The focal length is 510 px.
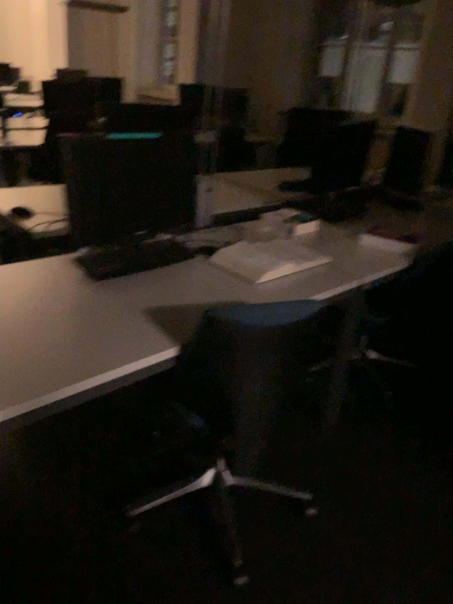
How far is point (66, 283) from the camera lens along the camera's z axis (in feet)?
5.28

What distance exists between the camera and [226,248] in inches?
78.2

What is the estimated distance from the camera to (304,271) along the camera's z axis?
1.82m

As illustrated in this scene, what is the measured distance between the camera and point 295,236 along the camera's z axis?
2.15 m

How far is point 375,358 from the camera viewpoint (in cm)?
273

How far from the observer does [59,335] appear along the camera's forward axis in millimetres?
1315

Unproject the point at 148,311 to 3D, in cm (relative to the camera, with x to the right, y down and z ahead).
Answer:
(-23, 5, 148)

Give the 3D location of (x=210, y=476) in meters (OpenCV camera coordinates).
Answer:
(-0.06, 0.65, 1.80)

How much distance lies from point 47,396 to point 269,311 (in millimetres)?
559

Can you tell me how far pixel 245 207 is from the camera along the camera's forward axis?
2.32 m

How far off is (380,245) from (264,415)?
1.07 metres

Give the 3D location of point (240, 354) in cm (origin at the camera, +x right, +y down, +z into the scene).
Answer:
(4, 16, 134)

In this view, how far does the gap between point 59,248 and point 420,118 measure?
2.10 metres

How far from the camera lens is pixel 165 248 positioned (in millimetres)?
1877

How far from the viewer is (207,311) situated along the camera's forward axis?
1363 mm

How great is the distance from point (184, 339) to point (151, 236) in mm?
649
